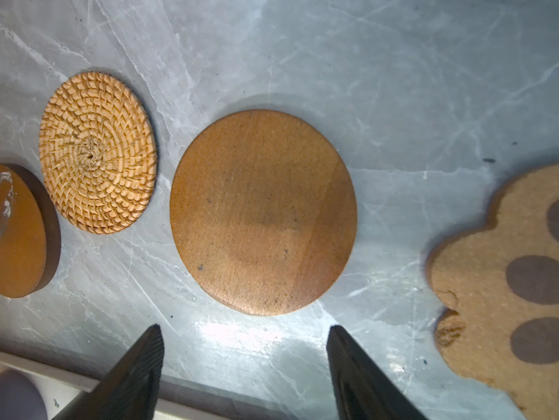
Input: For alignment with the plain brown coaster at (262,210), how should the TCP move across and up or down in its own frame?
1) right by 6 mm, then down by 26 mm
2) right by 6 mm, then up by 26 mm
Output: 2
Input: If the end effector travels 90 mm straight along where it's pointed, does it stop short of the plain brown coaster?
1) No
2) Yes
Output: 1
